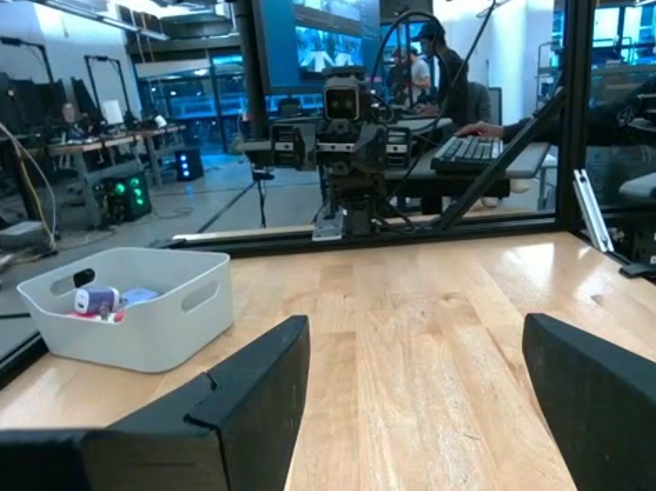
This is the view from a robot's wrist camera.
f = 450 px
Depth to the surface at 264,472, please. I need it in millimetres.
Approximately 77mm.

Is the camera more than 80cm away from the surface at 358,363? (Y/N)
N.

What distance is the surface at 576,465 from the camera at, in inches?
Approximately 3.1in.

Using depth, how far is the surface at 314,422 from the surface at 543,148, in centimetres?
Approximately 74.4cm.

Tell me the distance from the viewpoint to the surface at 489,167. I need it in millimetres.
Approximately 736mm.

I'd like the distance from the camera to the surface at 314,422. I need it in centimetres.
Approximately 37.1cm.

